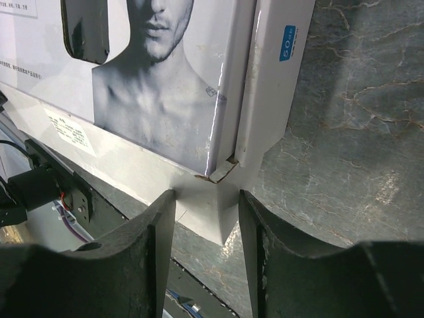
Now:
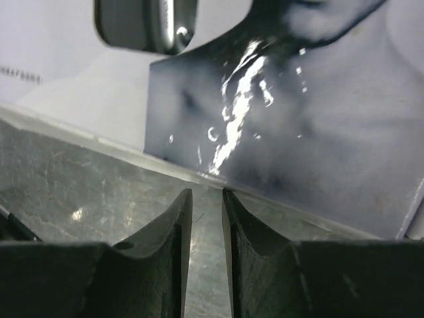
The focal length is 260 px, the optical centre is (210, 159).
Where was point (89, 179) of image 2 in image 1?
hidden
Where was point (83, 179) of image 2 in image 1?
hidden
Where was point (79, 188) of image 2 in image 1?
hidden
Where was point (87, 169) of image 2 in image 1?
hidden
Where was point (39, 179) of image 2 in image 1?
hidden
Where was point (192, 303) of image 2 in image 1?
hidden
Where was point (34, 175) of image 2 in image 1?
hidden
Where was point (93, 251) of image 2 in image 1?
on the gripper
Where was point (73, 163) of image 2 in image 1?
hidden
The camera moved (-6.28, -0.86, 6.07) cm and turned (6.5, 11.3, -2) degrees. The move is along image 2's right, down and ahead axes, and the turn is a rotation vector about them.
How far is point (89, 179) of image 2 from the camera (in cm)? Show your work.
In image 1: hidden, so can't triangulate
Estimated depth: about 21.8 cm
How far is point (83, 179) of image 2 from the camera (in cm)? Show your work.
In image 1: hidden, so can't triangulate
Estimated depth: about 22.2 cm
